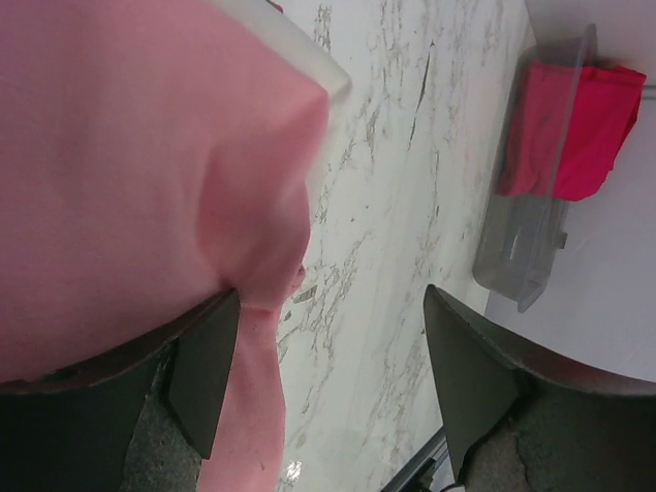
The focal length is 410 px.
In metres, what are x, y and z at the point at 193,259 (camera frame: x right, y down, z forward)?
(-0.042, 0.004, 0.128)

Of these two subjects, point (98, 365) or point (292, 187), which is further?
point (292, 187)

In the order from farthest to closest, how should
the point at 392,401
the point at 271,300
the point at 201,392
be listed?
1. the point at 392,401
2. the point at 271,300
3. the point at 201,392

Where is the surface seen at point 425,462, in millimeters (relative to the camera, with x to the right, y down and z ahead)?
(171, 381, 704)

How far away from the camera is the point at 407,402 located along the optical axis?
0.548 m

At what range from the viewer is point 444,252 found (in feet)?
1.726

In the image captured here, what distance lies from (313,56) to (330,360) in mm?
256

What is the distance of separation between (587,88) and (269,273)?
71.6 centimetres

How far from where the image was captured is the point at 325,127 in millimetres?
157

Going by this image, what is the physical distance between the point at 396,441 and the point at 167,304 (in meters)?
0.510

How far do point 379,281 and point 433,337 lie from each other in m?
0.254

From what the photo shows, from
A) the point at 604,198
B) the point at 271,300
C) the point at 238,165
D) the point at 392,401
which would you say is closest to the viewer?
the point at 238,165

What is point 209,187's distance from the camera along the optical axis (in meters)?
0.128

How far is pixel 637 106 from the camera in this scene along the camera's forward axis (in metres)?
0.707

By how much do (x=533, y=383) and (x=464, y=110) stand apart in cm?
45.7

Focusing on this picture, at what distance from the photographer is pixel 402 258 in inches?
16.54

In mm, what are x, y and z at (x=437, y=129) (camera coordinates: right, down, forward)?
(113, -120, 417)

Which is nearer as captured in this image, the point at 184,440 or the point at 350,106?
the point at 184,440

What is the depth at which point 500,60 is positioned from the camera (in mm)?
534

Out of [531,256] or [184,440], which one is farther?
[531,256]

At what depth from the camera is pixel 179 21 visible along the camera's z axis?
10.3 cm

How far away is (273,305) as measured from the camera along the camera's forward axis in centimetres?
16.3

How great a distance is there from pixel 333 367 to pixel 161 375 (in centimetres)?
28.3
